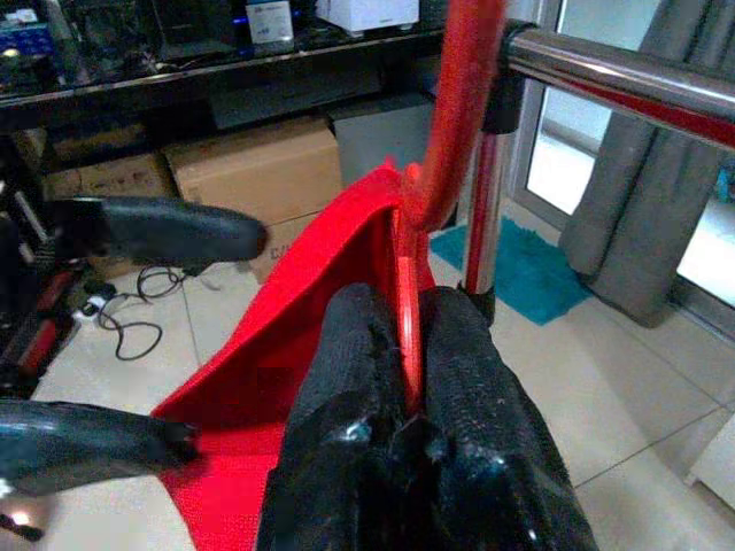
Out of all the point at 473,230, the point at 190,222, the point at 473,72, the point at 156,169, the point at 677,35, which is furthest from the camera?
the point at 156,169

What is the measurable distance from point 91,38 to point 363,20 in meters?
0.65

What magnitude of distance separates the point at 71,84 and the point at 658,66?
120.1cm

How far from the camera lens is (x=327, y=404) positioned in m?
0.06

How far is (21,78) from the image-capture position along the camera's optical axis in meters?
1.04

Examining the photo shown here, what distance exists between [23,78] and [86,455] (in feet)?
4.12

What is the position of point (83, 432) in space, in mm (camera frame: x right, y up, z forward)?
(-76, -45, 123)

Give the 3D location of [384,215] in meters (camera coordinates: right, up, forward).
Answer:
(0.004, 0.012, 0.105)

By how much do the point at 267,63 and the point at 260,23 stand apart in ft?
0.47

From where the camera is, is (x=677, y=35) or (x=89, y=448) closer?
(x=89, y=448)

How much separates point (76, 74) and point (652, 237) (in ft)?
4.49

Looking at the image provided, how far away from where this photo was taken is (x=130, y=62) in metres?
1.07

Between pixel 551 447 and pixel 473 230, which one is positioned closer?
pixel 551 447

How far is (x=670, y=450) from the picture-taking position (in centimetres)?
92.0

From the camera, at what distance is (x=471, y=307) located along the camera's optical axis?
0.267 feet

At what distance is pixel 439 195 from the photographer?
62 millimetres

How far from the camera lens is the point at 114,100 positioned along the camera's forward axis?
1028 mm

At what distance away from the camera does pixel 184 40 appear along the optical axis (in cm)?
102.6

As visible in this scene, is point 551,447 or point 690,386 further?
point 690,386

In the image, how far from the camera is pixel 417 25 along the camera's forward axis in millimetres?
1168

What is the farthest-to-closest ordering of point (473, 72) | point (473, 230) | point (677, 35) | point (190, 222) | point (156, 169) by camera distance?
point (156, 169) → point (677, 35) → point (473, 230) → point (190, 222) → point (473, 72)

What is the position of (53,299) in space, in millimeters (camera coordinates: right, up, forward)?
(-121, -12, 177)

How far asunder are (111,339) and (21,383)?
1.31 m
